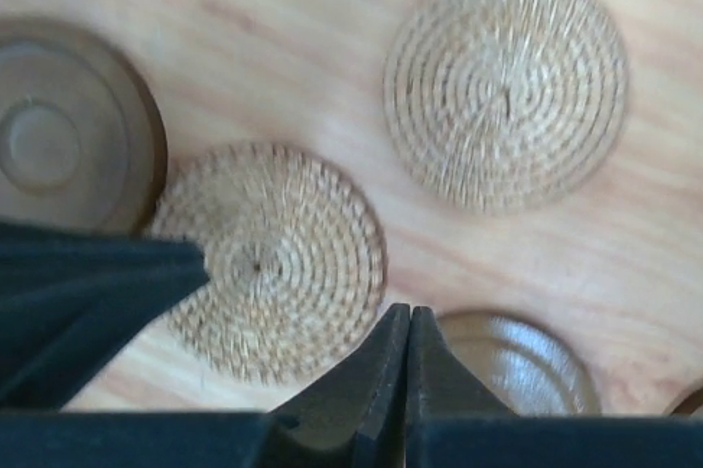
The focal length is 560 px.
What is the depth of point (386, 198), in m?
0.244
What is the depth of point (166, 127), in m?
0.245
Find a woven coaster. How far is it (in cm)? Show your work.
Pixel: (274, 259)
Endpoints: (262, 142), (271, 386)
Apparent span = √((271 − 262)² + (386 − 142)²) = 244 px
True span ≈ 11.1 cm
Distance = focal length × true span ÷ apparent span = 560 × 11.1 ÷ 244 = 25.5 cm
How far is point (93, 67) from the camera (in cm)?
23.7
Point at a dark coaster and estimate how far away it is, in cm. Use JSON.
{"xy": [526, 360], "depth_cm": 24.2}
